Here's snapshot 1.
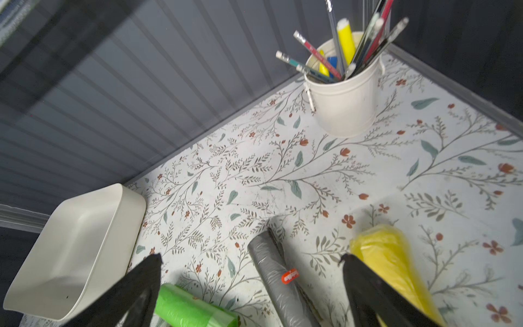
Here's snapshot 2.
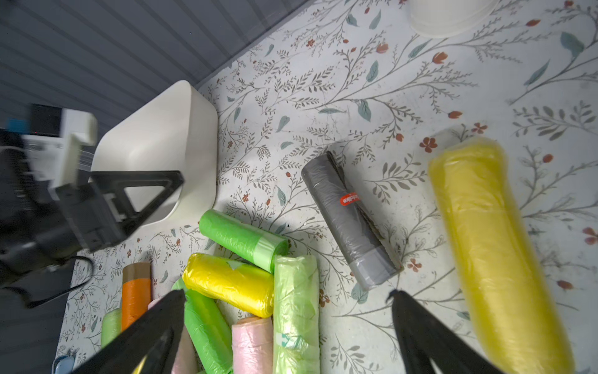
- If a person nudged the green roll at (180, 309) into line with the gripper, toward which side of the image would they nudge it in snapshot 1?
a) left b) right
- b) right
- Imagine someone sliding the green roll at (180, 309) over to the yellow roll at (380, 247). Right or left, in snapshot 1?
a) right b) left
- a) right
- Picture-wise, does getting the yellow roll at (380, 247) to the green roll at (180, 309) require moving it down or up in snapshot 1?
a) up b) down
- b) down
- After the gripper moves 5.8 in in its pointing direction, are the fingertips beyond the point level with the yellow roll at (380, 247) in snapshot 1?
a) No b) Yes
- b) Yes
